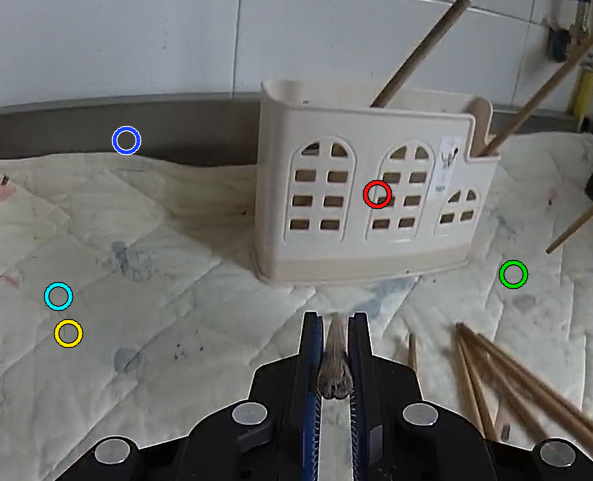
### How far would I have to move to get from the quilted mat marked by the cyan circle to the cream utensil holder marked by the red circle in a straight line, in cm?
25.0cm.

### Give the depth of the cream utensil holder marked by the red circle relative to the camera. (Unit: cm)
31.5cm.

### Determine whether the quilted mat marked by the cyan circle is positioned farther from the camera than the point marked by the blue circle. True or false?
False.

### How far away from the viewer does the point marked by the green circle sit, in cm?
37.8cm.

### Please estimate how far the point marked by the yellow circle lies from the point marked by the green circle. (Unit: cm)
37.4cm.

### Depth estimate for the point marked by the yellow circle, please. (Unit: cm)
27.4cm.

